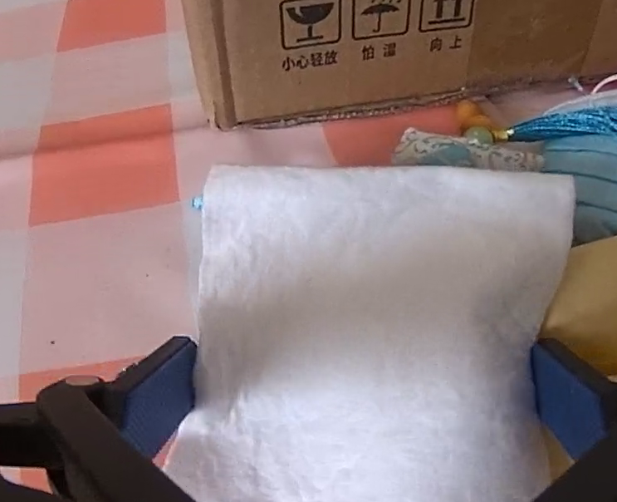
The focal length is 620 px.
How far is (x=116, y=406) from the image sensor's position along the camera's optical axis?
10.4 cm

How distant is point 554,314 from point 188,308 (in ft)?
0.337

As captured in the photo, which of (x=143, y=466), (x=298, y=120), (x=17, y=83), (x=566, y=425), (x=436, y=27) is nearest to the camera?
(x=143, y=466)

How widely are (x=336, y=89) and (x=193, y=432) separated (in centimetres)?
13.4

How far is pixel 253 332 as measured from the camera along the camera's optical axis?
15.1cm

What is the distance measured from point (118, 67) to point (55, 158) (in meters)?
0.062

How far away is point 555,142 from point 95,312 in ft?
0.506

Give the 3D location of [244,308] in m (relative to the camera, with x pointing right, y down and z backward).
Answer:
(-0.016, 0.014, -0.153)

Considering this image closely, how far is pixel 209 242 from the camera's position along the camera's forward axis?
0.159m

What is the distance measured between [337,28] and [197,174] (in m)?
0.070

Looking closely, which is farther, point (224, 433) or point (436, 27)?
point (436, 27)

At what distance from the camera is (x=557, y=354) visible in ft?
0.420

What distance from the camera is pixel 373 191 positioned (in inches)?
6.04

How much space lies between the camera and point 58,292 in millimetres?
184

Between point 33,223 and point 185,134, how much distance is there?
6.6 cm

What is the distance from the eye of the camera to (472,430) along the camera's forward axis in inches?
5.30

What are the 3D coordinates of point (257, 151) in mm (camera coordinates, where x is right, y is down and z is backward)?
(-19, -36, -222)

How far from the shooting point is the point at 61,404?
9.2 cm

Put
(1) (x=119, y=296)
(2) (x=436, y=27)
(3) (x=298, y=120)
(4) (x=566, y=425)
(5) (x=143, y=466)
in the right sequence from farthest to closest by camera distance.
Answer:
(3) (x=298, y=120) → (2) (x=436, y=27) → (1) (x=119, y=296) → (4) (x=566, y=425) → (5) (x=143, y=466)

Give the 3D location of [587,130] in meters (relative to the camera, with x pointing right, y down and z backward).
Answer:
(0.091, -0.039, -0.187)

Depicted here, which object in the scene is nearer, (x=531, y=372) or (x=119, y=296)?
(x=531, y=372)

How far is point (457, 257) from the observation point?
14.7cm

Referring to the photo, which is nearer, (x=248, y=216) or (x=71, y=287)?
(x=248, y=216)
